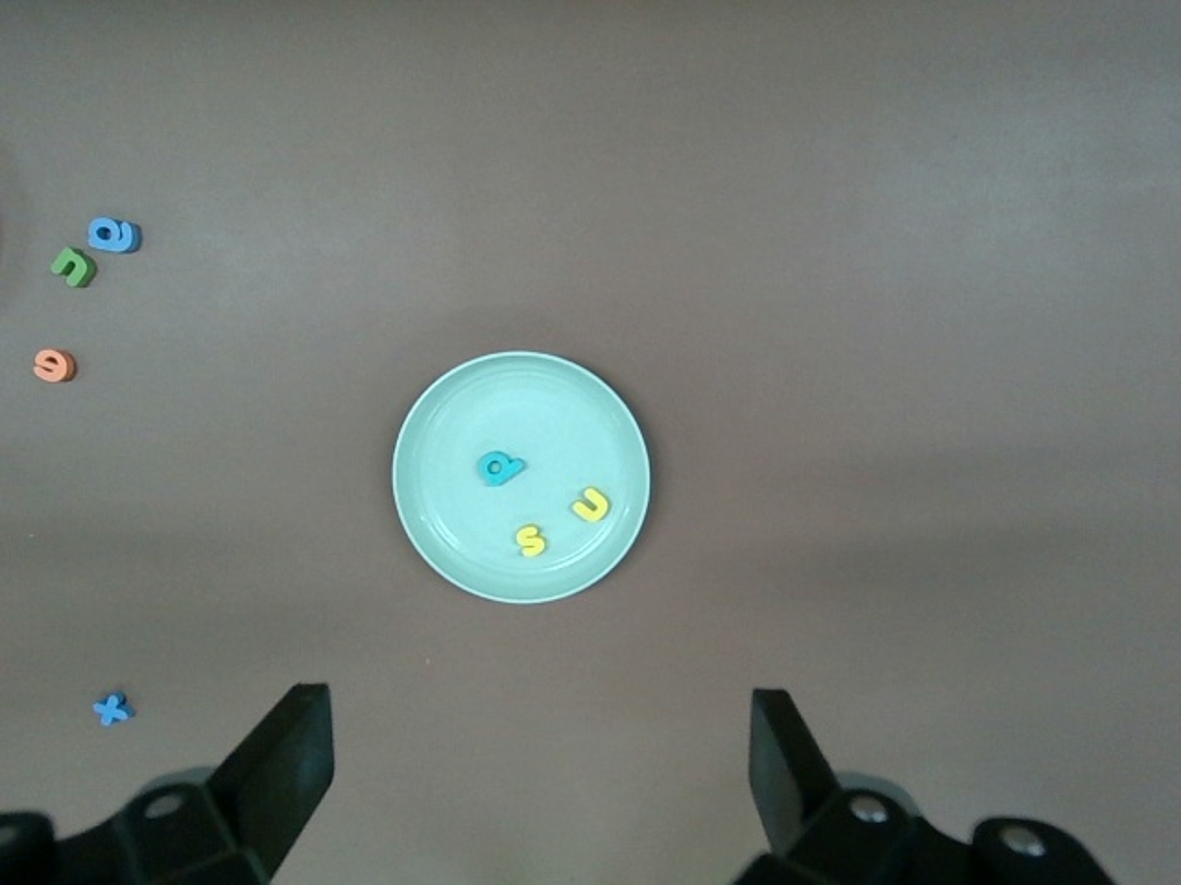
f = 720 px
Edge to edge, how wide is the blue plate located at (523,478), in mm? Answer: 198 mm
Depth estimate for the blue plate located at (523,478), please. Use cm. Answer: 57.0 cm
